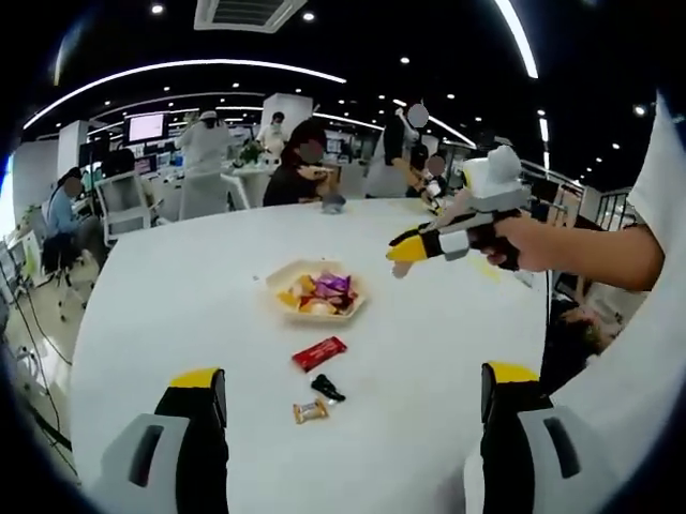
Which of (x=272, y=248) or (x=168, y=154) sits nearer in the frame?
(x=272, y=248)

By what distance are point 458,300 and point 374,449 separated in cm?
41.2

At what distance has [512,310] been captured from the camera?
1.606 feet

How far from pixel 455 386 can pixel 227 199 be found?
162.9 centimetres

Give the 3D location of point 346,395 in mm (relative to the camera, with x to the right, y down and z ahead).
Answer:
(-4, 181, 273)

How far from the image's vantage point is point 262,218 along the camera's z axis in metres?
0.868

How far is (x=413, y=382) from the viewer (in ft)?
0.986

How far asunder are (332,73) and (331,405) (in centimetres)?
497.4

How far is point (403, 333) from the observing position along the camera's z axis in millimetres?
397

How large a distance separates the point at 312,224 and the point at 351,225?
15.3 cm

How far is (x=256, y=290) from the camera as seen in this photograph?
45.7cm

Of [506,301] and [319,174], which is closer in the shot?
[506,301]

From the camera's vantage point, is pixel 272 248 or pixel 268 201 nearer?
pixel 272 248

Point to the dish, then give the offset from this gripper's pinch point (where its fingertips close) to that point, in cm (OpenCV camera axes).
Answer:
(281, 278), offset (-14.5, -1.5, 35.3)

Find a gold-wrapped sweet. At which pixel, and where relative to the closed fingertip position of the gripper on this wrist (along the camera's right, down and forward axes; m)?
[311,409], offset (-0.045, 0.133, 0.115)

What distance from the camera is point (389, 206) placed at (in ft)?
4.347

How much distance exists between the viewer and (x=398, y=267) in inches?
10.74

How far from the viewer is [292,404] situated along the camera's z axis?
249mm

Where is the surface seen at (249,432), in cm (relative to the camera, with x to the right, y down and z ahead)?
(-12.2, 20.6, 19.9)
